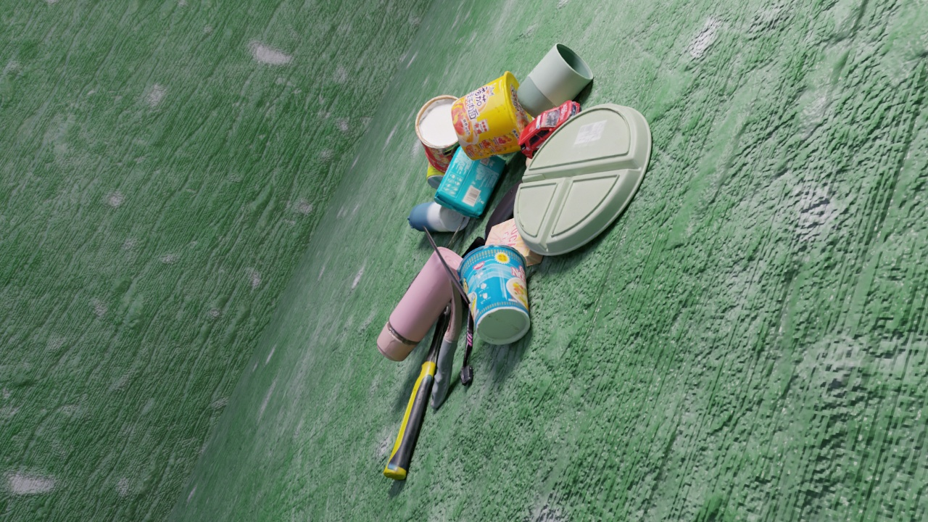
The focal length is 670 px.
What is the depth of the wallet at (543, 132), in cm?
106.1
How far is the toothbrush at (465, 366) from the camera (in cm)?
99.8
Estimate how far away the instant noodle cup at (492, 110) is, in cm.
114.0
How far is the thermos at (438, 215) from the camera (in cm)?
135.2
